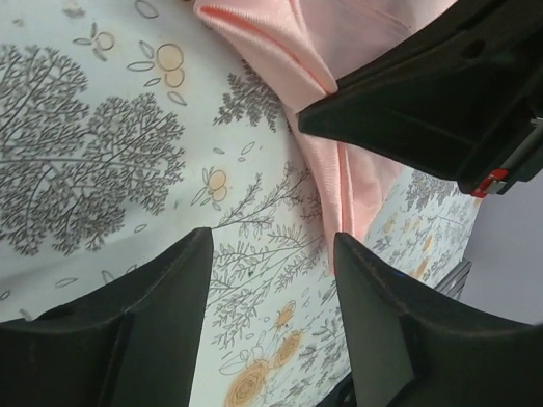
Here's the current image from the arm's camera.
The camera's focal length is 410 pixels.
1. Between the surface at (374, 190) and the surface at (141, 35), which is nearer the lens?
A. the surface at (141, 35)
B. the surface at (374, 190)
A. the surface at (141, 35)
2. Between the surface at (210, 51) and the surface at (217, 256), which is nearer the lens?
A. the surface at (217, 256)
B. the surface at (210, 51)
B. the surface at (210, 51)
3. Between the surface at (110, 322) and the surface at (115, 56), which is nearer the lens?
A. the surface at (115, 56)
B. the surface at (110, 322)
B. the surface at (110, 322)
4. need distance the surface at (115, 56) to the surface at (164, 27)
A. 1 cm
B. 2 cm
B. 2 cm
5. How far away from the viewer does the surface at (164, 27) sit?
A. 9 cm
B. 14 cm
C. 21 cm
B. 14 cm
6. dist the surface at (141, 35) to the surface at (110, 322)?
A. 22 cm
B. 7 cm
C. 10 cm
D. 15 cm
C. 10 cm
